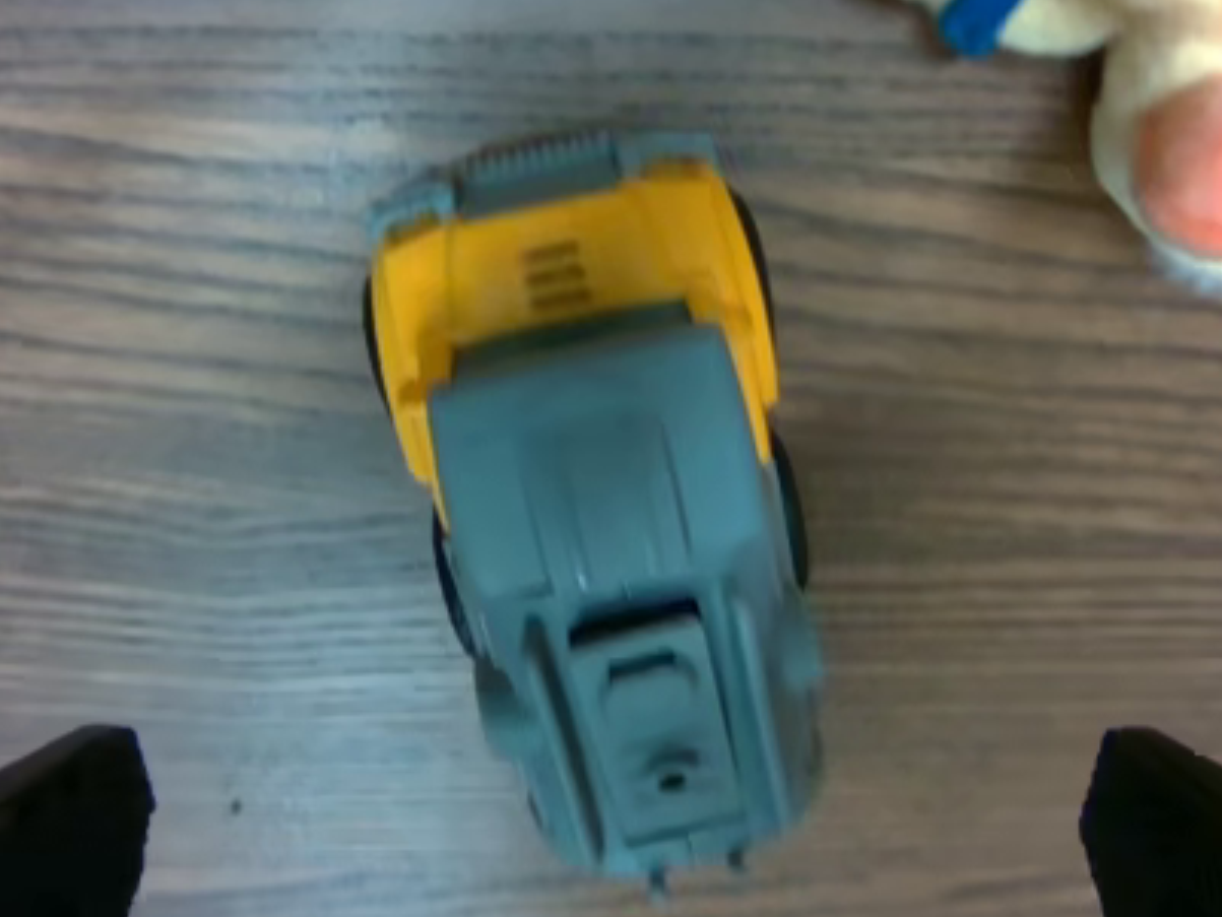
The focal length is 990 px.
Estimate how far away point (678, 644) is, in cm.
12.4
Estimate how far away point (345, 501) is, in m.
0.192
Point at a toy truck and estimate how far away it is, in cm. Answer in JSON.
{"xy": [595, 565], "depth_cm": 12.3}
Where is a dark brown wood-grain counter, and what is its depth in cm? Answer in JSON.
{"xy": [95, 278], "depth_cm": 17.4}
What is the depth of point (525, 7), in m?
0.164
